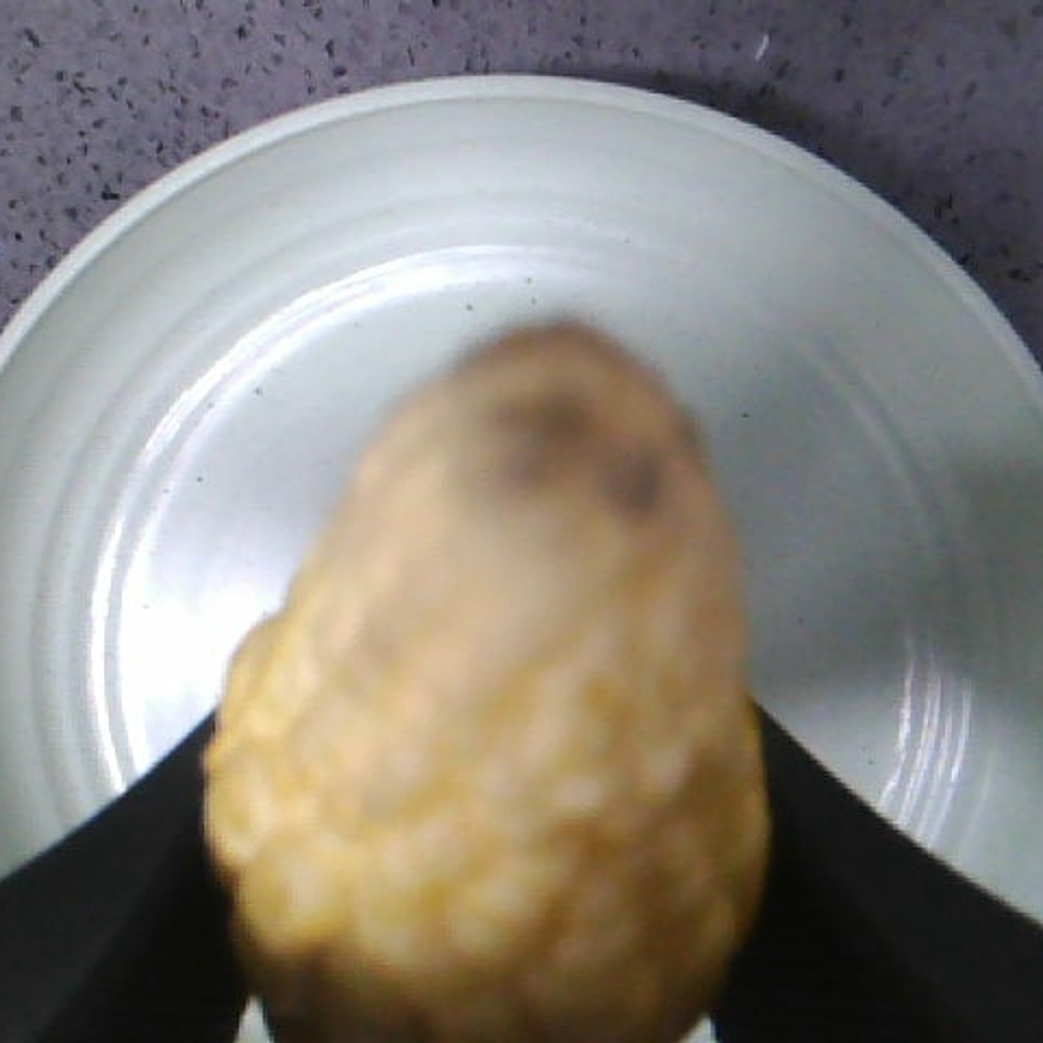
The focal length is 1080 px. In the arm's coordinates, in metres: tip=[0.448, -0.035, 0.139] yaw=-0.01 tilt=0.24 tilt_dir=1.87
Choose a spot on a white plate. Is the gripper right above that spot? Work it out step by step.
White plate: at (157, 433)
Spot straight below the gripper: (496, 758)
Error right in the image ≈ -0.065 m
Error up in the image ≈ 0.028 m
Image right, in the arm's axes = (cos(yaw), sin(yaw)) = (cos(-0.01), sin(-0.01)) = (1.000, -0.010)
Image up, in the arm's axes = (-sin(yaw), cos(yaw)) = (0.010, 1.000)
Move = error right × image right + error up × image up = -0.065 × (1.000, -0.010) + 0.028 × (0.010, 1.000) = (-0.065, 0.029) m
Target = tip + move = (0.448, -0.035) + (-0.065, 0.029) = (0.383, -0.006) m
Distance to move = √((-0.065)² + 0.029²) = 0.071 m
Lined up (within 0.02 m)? 0.071 ≥ 0.02, so no
